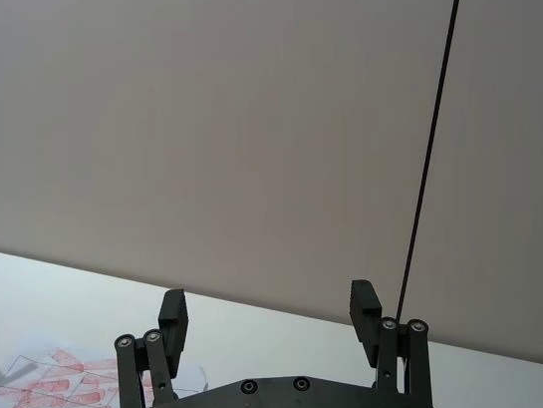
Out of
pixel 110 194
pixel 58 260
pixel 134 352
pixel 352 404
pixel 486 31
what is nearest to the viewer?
pixel 352 404

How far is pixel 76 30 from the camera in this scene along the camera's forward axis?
421mm

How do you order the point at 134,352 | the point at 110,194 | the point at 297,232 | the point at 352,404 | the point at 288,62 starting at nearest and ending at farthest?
the point at 352,404 < the point at 134,352 < the point at 288,62 < the point at 297,232 < the point at 110,194

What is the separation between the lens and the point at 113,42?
41.2 centimetres

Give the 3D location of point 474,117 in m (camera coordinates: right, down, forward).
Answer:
(0.174, -0.074, 0.337)

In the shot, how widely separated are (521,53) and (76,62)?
441 mm

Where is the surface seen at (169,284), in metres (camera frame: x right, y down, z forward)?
(-0.135, 0.107, 0.519)

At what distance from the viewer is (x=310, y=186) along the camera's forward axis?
1.334 ft

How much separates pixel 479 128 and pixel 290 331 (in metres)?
0.28

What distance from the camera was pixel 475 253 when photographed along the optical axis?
38.2 centimetres

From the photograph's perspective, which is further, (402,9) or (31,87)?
(31,87)

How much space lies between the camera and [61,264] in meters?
0.56

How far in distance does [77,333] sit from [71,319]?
0.084 ft

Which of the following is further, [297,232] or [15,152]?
[15,152]

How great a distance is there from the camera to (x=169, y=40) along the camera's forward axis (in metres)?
0.39

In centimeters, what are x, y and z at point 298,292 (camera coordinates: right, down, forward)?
(3.1, 10.3, 46.0)

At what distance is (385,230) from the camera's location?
400mm

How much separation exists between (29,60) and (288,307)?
0.43 m

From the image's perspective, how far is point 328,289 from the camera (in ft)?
1.46

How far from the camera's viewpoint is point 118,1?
393mm

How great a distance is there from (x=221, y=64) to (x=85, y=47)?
0.17 m

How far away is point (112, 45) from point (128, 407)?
0.40m

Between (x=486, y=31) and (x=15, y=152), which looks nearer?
(x=486, y=31)
